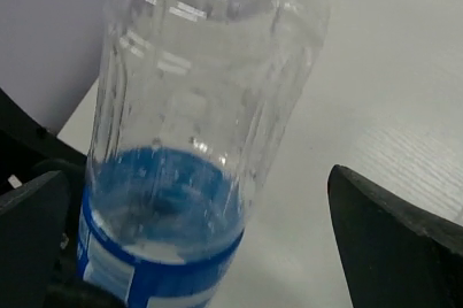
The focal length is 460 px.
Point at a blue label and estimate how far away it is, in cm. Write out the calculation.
Pixel: (167, 295)
Edge pixels: (78, 258), (210, 297)
Size in pixels = sqrt((210 - 78)**2 + (297 - 258)**2) = 138 px
Physical size ~ 5.4 cm
Depth = focal length * physical size / size in pixels = 460 * 5.4 / 138 = 18.0 cm
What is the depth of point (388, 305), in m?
0.10
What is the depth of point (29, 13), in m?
0.61
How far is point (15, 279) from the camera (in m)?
0.11
